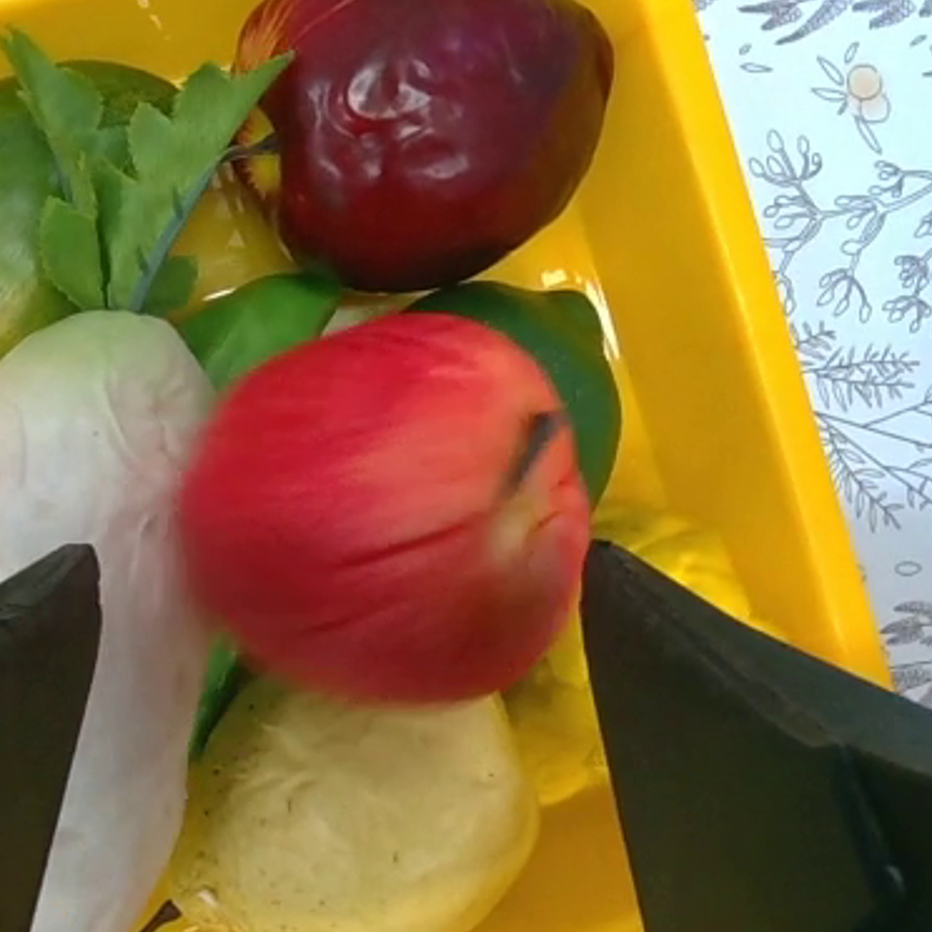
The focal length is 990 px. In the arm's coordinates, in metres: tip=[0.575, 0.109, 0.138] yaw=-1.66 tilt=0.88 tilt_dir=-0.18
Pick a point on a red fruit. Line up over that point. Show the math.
Red fruit: at (384, 504)
Going straight down, the gripper lands at: (337, 564)
Error right in the picture ≈ 0.007 m
Error up in the picture ≈ 0.010 m
Picture right, in the arm's axes = (cos(yaw), sin(yaw)) = (cos(-1.66), sin(-1.66)) = (-0.089, -0.996)
Picture up, in the arm's axes = (-sin(yaw), cos(yaw)) = (0.996, -0.089)
Move = error right × picture right + error up × picture up = 0.007 × (-0.089, -0.996) + 0.010 × (0.996, -0.089) = (0.009, -0.008) m
Goal = tip + move = (0.575, 0.109) + (0.009, -0.008) = (0.584, 0.101) m
Distance to move = √(0.009² + (-0.008)²) = 0.012 m
Lined up to begin with (within 0.02 m)? 0.012 < 0.02, so yes
